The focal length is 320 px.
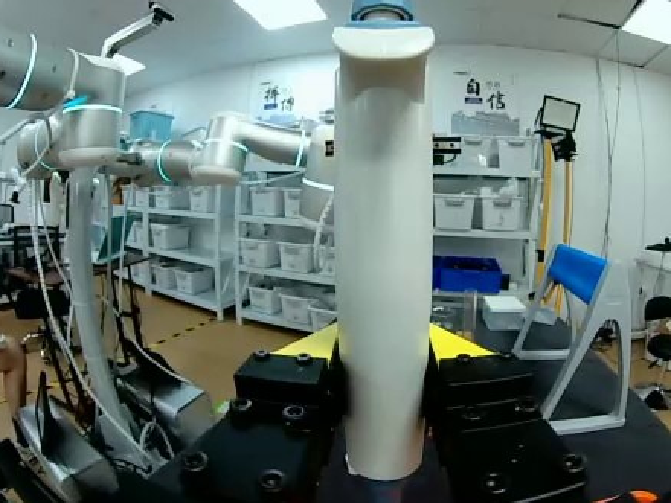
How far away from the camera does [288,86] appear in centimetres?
293.6

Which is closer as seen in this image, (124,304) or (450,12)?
(450,12)

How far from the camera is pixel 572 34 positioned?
1643 mm

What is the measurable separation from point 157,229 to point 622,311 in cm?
358.1

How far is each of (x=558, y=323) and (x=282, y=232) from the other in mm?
2617

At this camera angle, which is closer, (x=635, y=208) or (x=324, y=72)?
(x=635, y=208)

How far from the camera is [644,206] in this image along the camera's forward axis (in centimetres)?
188.1

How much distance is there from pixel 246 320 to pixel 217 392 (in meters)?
1.202

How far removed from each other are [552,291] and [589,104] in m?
1.723

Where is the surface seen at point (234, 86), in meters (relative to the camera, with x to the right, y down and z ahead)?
(-1.213, -1.802, 3.171)

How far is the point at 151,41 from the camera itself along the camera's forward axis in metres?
2.405

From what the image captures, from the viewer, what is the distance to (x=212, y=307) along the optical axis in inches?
113.62

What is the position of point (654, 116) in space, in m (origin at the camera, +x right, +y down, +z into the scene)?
(2.997, -1.188, 1.692)

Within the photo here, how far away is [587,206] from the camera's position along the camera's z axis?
2.090 m

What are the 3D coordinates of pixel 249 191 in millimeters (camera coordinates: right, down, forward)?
(-806, -534, 2872)

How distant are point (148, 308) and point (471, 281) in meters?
2.988

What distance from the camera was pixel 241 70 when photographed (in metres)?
3.127

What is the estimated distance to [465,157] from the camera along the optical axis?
6.541ft

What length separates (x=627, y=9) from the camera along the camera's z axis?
103.8 cm

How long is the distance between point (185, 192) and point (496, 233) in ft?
9.874

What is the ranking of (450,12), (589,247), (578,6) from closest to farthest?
(578,6) < (450,12) < (589,247)

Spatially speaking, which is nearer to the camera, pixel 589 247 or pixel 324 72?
pixel 589 247

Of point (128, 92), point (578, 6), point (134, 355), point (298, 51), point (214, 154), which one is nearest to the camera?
point (214, 154)
